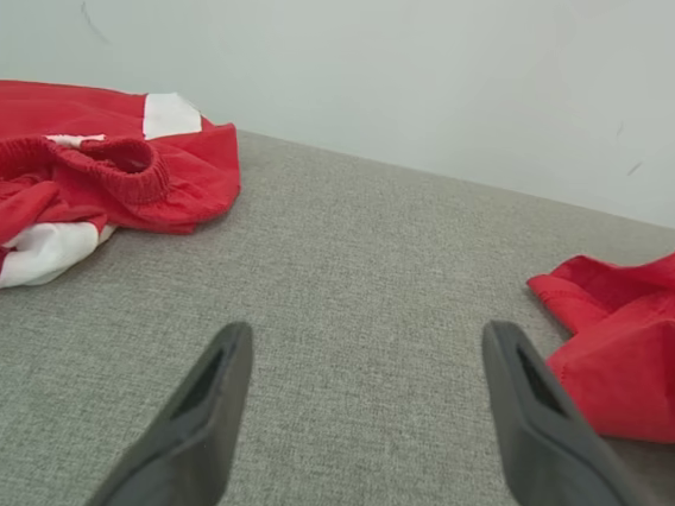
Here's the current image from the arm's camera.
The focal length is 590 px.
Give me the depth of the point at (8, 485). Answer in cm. 16.7 cm.
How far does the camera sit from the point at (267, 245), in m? 0.286 m.
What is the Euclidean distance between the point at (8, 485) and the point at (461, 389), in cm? 15.6 cm.
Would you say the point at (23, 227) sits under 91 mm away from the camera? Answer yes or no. No.
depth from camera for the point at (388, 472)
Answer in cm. 18.9 cm.
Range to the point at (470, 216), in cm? 36.1 cm.
